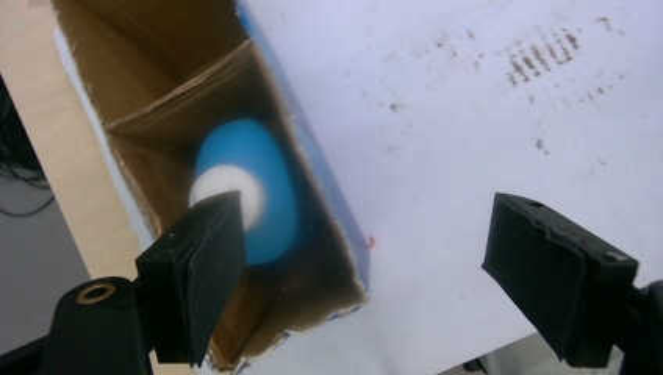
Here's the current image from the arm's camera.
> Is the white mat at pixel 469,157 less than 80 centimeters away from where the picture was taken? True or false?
true
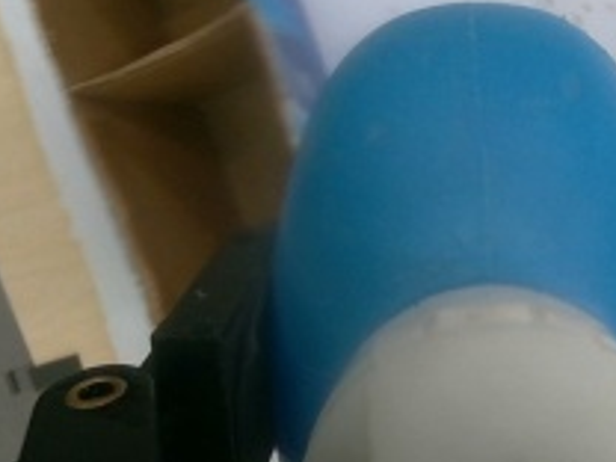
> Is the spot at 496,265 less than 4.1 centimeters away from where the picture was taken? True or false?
false
